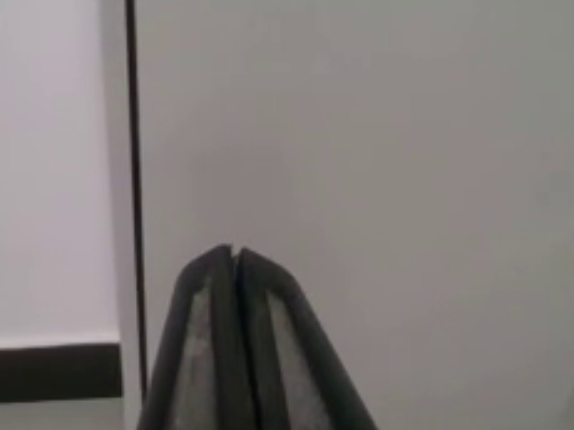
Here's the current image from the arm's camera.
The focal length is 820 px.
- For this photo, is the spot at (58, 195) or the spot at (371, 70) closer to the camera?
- The spot at (371, 70)
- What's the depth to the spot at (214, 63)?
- Around 30.5 centimetres
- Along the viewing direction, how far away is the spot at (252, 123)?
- Around 32.4 centimetres
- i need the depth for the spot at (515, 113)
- Around 35.2 centimetres
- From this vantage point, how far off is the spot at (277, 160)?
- Around 33.7 centimetres
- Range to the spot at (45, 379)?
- Around 75.1 centimetres
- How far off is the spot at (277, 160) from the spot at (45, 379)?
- Around 50.5 centimetres
